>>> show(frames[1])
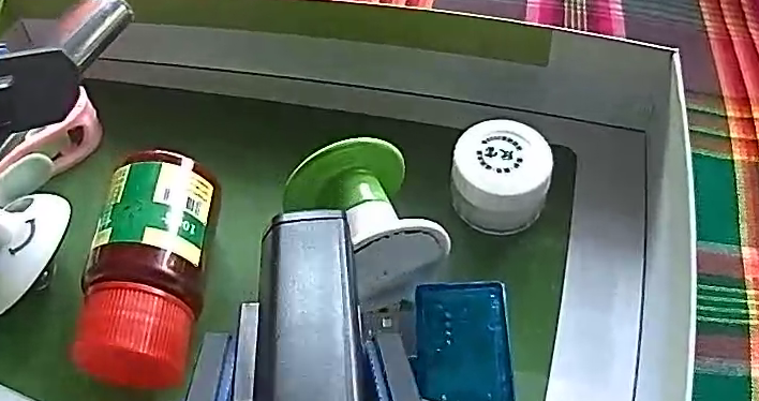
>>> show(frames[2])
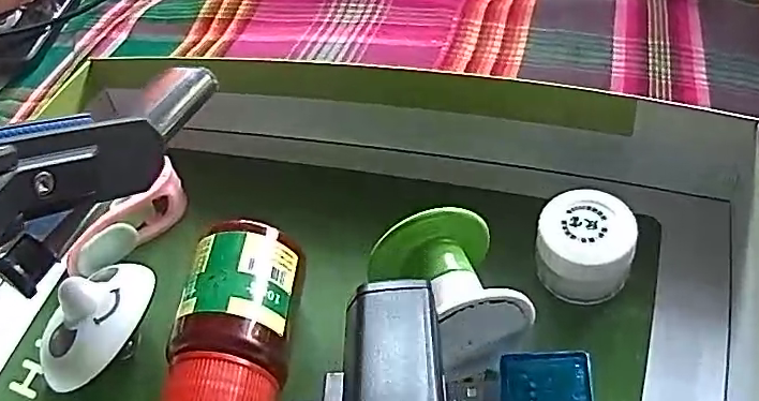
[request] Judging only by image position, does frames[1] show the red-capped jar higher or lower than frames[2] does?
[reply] higher
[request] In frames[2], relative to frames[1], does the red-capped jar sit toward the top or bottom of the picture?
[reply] bottom
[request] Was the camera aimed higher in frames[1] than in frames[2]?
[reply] no
